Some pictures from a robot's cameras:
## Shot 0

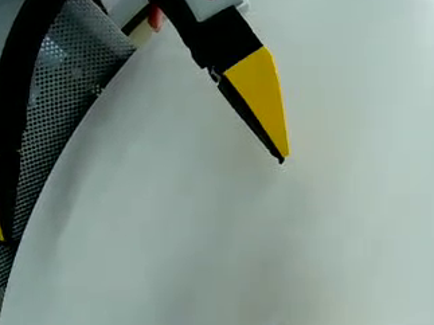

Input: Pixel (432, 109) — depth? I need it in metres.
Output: 0.147 m.
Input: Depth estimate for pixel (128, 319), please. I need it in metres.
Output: 0.142 m.
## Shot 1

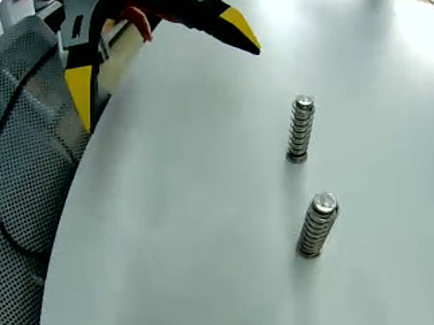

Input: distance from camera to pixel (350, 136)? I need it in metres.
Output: 0.235 m.
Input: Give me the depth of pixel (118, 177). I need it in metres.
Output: 0.238 m.
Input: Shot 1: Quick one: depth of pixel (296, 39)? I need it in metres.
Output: 0.365 m.
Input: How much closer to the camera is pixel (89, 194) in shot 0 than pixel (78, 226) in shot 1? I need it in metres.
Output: 0.034 m.
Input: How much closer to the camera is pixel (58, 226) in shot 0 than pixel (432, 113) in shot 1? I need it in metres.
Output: 0.073 m.
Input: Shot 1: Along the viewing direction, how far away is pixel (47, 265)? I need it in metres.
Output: 0.228 m.
